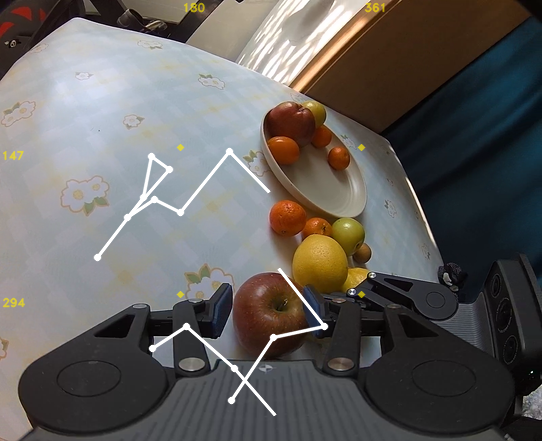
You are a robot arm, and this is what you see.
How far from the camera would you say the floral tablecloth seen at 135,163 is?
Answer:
Around 212 millimeters.
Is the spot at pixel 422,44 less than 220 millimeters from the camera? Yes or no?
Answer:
no
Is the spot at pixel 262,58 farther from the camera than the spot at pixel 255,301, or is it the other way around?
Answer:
That would be the spot at pixel 262,58.
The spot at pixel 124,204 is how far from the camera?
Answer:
191 millimeters from the camera.
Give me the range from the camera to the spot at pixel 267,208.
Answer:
282 millimeters.
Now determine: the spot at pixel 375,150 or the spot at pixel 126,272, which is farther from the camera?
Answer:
The spot at pixel 375,150 is the more distant one.
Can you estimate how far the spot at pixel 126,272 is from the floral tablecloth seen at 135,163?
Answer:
Around 105 millimeters.
